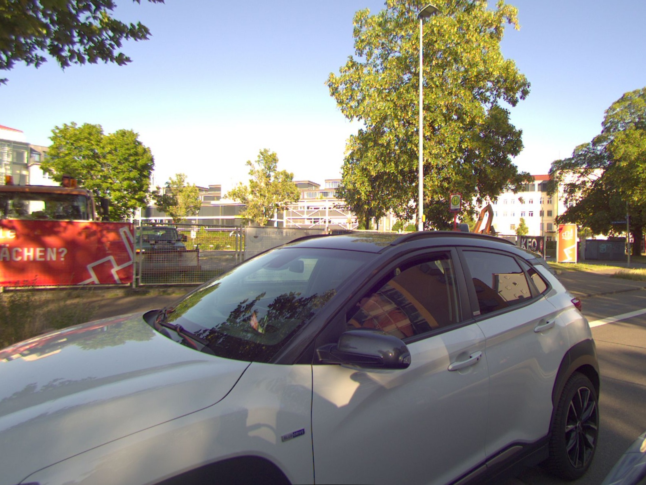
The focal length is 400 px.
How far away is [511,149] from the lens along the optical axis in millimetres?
15033

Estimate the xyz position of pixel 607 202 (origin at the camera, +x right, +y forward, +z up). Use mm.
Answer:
(27853, 38732, 3795)

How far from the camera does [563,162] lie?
127 feet

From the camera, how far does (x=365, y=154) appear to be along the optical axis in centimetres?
1728

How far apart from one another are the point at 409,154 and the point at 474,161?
11.0ft

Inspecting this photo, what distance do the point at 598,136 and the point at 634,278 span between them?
2587 cm

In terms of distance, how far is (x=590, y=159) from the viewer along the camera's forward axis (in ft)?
121

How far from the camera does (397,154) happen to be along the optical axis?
1648 centimetres

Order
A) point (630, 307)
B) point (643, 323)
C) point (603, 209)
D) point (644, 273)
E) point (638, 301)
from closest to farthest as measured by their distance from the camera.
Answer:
point (643, 323) < point (630, 307) < point (638, 301) < point (644, 273) < point (603, 209)

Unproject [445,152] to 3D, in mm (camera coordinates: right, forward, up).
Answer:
(4768, 15403, 3326)

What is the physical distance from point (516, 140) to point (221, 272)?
50.3 ft

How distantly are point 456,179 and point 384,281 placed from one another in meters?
12.2

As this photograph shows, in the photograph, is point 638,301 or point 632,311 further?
point 638,301

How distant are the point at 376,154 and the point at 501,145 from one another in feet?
16.2

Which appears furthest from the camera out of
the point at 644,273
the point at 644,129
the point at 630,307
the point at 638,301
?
the point at 644,129

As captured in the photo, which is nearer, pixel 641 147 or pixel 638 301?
pixel 638 301

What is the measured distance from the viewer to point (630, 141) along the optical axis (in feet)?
67.4

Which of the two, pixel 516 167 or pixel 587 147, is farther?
pixel 587 147

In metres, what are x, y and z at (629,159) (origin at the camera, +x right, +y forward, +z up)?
(15.61, 20.06, 4.05)

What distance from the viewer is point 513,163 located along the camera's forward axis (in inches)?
652

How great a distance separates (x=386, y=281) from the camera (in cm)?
375

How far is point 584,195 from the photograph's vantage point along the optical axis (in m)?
37.7

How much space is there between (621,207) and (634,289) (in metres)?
23.6
